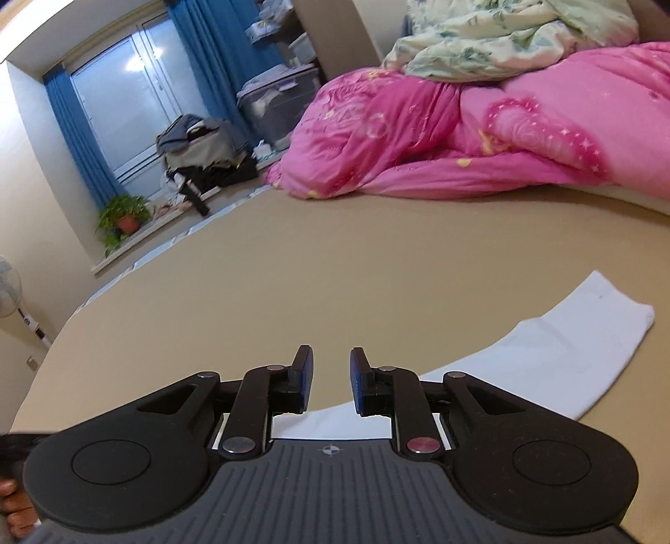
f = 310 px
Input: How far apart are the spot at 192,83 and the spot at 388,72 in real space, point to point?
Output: about 206.4 cm
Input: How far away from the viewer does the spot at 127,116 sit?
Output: about 192.9 cm
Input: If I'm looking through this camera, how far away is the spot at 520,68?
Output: about 45.2 cm
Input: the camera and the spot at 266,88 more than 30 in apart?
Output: yes
